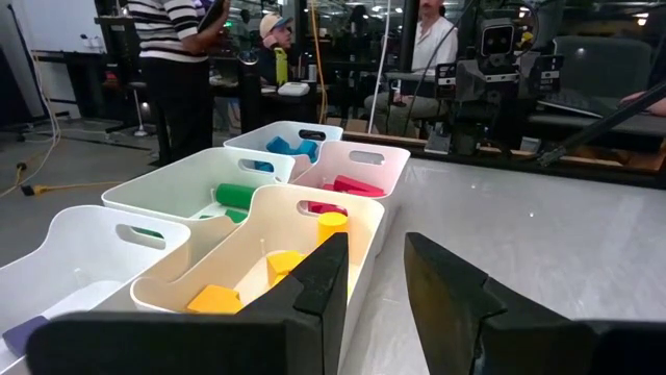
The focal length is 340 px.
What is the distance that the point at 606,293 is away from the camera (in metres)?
0.34

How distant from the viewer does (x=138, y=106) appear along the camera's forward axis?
3879mm

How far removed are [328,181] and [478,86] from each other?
269mm

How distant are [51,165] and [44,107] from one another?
53.24 inches

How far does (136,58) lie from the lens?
7.240 feet

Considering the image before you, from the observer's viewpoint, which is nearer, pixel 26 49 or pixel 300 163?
pixel 300 163

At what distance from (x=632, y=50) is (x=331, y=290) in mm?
2013

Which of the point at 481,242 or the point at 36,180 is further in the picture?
the point at 36,180

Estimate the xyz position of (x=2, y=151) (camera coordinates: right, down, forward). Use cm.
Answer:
(-327.8, -39.0, 328.7)

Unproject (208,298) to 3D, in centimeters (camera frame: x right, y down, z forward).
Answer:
(-10.3, 8.7, 27.1)

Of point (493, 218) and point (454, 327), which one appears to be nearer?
point (454, 327)

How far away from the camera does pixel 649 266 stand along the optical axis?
391mm

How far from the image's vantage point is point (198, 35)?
56.70 inches

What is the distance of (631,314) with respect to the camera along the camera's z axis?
1.047 feet

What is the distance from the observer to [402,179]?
45.3 centimetres

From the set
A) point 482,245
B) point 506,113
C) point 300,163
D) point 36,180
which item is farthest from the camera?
point 36,180

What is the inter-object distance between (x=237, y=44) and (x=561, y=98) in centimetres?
170.9

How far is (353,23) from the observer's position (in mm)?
3037

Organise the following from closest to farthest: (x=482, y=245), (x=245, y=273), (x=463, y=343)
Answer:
(x=463, y=343)
(x=245, y=273)
(x=482, y=245)

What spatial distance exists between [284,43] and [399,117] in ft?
5.40

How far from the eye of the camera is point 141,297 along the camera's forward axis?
217 mm

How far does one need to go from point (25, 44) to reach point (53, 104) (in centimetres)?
64.5

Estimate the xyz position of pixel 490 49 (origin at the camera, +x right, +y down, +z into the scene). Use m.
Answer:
(0.241, -0.220, 0.521)
